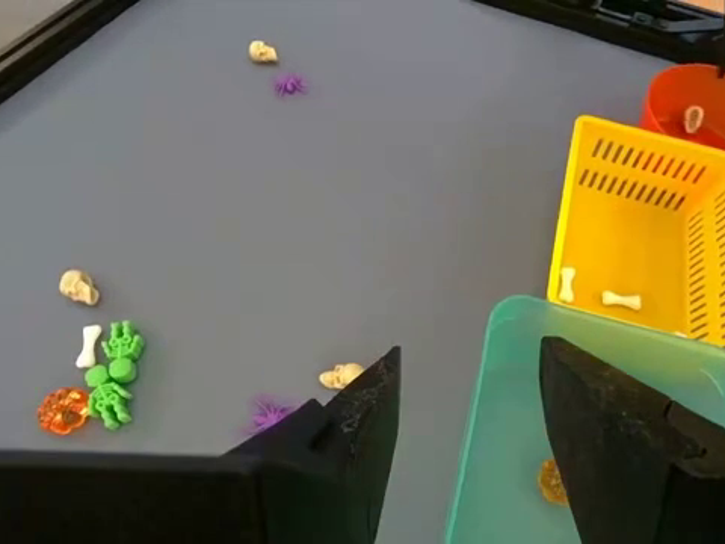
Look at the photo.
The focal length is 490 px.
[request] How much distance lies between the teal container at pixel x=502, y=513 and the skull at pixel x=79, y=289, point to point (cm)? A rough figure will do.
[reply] 27 cm
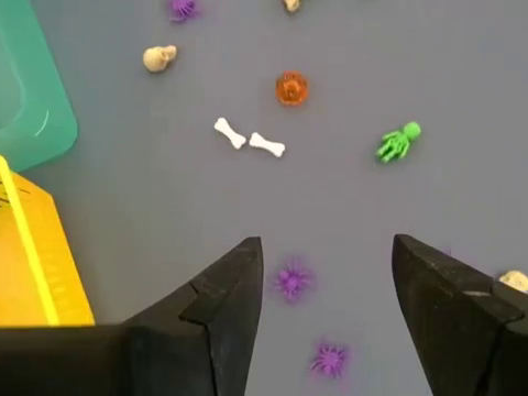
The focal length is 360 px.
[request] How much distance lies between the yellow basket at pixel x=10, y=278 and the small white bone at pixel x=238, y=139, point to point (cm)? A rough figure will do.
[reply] 18 cm
